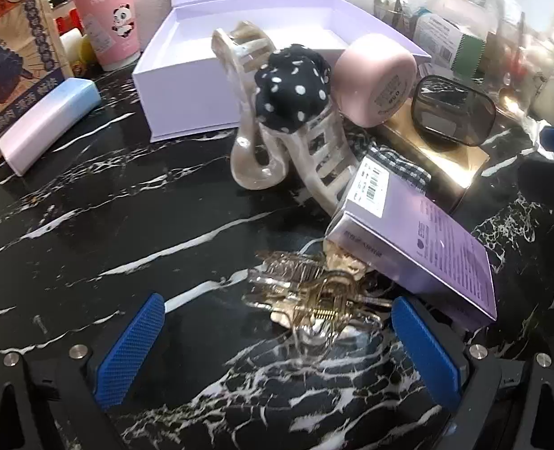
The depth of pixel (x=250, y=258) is 0.14 m.
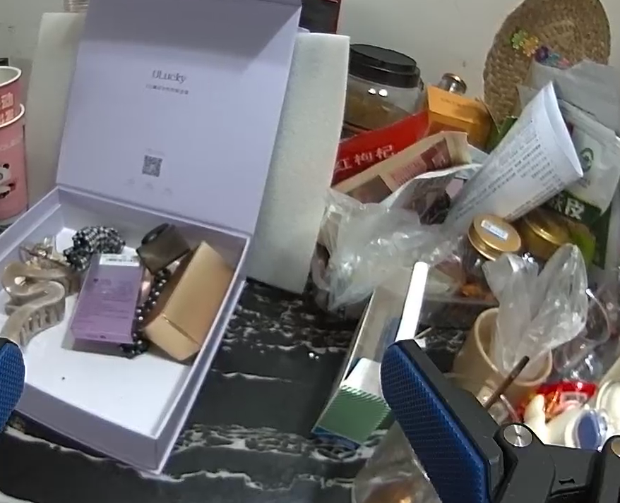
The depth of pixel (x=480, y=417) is 0.09 m.
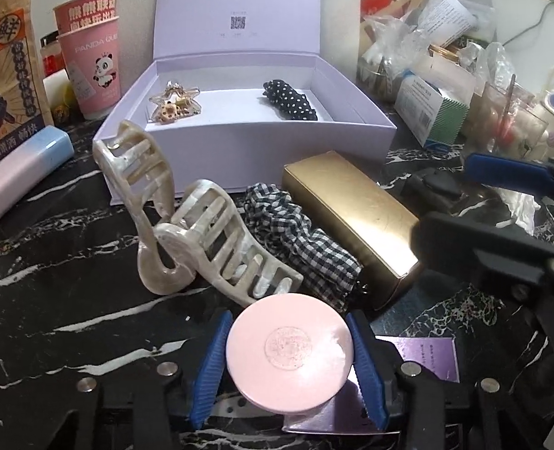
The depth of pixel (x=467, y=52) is 0.28 m.
